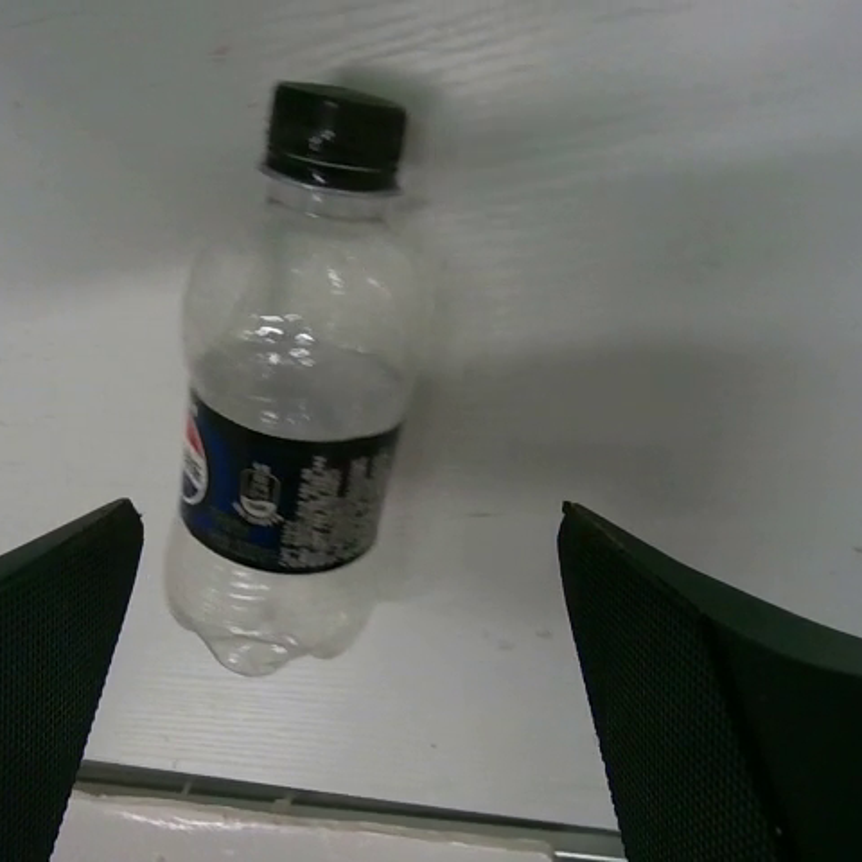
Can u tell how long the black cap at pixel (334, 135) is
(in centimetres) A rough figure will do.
approximately 3 cm
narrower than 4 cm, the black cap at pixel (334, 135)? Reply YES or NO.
YES
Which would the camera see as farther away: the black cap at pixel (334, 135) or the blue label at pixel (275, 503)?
the blue label
